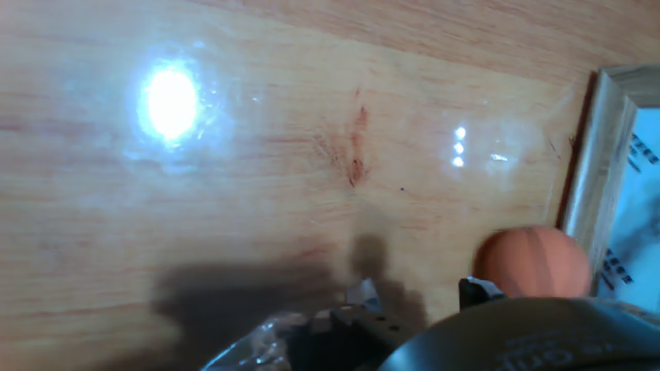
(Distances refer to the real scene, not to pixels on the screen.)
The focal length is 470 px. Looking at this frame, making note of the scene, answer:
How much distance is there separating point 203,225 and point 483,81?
0.682ft

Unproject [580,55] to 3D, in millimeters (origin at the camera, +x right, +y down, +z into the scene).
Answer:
(180, -99, 348)

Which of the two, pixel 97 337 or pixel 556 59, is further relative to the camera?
pixel 556 59

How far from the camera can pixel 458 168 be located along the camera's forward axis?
0.317m

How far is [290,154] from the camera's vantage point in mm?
281

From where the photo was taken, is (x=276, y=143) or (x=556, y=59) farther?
(x=556, y=59)

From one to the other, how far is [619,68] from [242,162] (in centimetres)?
27.3

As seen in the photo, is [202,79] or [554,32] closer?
[202,79]

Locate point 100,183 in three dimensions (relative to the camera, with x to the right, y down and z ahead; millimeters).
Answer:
(-125, -3, 249)

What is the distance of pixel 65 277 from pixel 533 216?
299 mm

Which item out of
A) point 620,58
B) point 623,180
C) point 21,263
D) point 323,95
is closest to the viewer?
point 21,263

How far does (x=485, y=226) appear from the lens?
1.064ft

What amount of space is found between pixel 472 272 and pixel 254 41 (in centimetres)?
20.7

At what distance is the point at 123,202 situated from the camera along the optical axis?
0.827ft

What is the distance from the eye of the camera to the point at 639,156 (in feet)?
1.048

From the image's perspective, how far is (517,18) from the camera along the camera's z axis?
0.331m

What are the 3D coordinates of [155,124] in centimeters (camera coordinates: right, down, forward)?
(-10.0, -3.5, 25.7)

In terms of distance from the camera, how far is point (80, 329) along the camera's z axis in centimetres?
24.6

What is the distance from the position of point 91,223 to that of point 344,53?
0.175 metres

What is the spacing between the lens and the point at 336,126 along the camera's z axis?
0.950 feet

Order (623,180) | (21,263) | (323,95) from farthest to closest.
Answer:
(623,180) > (323,95) > (21,263)

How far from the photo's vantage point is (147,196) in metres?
0.256

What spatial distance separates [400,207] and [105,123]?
0.180 m
